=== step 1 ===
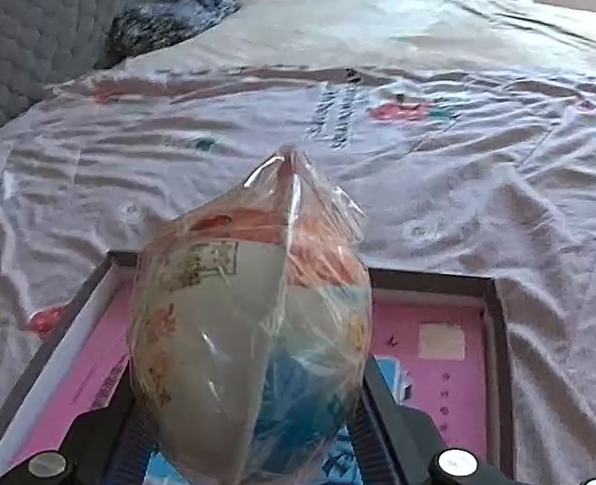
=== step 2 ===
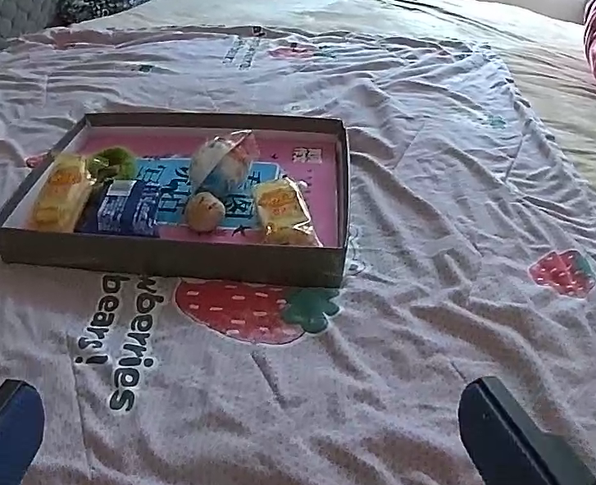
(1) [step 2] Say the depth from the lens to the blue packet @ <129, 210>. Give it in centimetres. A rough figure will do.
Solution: around 40 centimeters
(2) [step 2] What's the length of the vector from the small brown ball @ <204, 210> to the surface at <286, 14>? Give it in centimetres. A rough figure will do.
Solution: around 88 centimeters
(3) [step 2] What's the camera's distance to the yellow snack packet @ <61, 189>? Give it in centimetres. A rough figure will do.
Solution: around 40 centimeters
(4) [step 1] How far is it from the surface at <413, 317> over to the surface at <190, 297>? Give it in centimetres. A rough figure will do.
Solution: around 28 centimeters
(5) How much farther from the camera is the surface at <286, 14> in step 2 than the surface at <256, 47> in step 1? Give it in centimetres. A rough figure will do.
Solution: 17 centimeters
